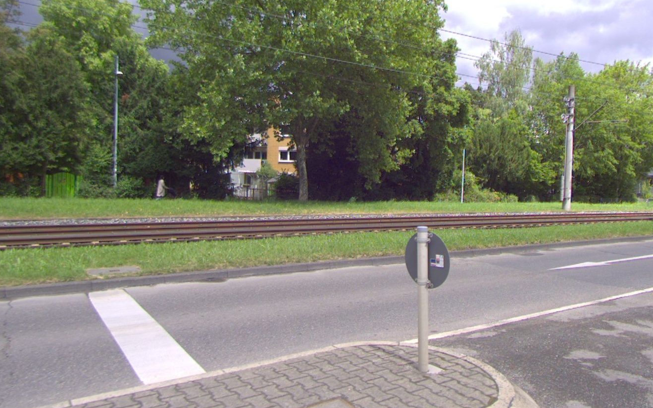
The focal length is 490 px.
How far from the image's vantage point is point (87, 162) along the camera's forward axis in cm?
2775

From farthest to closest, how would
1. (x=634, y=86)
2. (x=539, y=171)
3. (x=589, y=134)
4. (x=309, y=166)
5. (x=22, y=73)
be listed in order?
(x=634, y=86) > (x=589, y=134) > (x=539, y=171) > (x=309, y=166) > (x=22, y=73)

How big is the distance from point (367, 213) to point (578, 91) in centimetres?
3946

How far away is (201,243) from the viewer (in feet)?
31.6

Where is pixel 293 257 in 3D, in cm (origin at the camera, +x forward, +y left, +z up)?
(885, 60, -92)

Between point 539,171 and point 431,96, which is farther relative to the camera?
point 539,171

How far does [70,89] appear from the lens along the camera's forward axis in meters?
25.7

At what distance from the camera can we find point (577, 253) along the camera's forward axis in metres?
11.3

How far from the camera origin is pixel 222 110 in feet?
75.9

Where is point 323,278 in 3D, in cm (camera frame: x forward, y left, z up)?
(766, 6, -112)

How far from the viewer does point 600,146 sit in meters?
50.6

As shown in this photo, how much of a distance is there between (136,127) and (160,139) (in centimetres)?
147

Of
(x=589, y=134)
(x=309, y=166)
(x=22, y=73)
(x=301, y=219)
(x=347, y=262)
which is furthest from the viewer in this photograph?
(x=589, y=134)

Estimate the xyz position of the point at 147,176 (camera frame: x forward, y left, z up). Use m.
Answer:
(35.52, 13.07, 1.97)

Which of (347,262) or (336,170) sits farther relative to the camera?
(336,170)

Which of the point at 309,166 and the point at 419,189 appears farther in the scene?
the point at 419,189

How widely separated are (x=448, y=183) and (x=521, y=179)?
10868 mm

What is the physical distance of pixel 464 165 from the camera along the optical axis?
5094 centimetres

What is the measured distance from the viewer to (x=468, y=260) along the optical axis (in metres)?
9.92

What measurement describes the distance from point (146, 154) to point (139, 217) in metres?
12.5

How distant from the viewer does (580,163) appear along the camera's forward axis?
185 ft

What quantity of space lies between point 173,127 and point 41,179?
786cm

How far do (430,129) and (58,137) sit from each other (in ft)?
78.2
